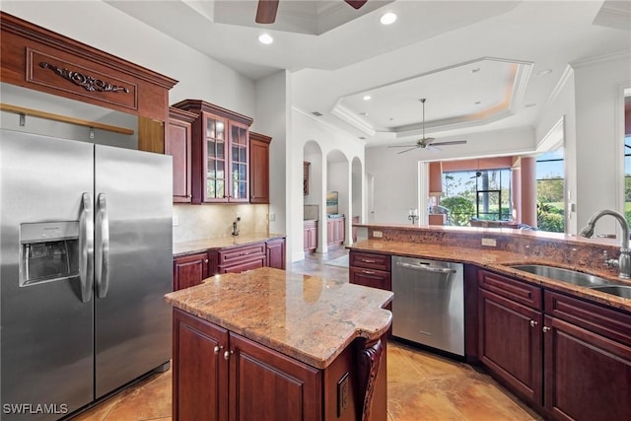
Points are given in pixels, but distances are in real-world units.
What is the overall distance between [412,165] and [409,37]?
6.02m

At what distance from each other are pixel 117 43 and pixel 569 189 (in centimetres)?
590

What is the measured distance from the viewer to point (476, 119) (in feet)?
22.5

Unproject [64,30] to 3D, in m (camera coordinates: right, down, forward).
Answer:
(-2.19, -1.58, 2.41)

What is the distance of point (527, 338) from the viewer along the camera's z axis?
1.81 metres

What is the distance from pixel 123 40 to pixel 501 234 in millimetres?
4177

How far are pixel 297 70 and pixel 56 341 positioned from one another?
3895 millimetres

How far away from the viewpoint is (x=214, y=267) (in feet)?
9.38

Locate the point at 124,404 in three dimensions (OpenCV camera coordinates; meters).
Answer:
(-1.32, 1.34, 1.90)

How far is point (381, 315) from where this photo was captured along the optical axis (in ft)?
3.82

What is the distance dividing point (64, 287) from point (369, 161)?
8.93m

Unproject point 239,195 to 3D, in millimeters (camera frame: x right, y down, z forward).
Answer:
(-988, -191, 3568)

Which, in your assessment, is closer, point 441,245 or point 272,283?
point 272,283

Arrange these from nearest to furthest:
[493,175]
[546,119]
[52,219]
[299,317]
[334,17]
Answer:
[299,317] → [52,219] → [334,17] → [546,119] → [493,175]

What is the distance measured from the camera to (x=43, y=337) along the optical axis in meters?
1.59

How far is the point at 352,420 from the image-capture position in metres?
1.05

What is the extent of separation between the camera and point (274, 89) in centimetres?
414

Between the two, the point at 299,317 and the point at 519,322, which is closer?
the point at 299,317

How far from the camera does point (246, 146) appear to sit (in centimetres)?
363

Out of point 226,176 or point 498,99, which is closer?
point 226,176

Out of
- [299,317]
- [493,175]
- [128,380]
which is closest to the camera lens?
[299,317]

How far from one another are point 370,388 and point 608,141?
4.45 m

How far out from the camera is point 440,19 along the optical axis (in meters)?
2.81
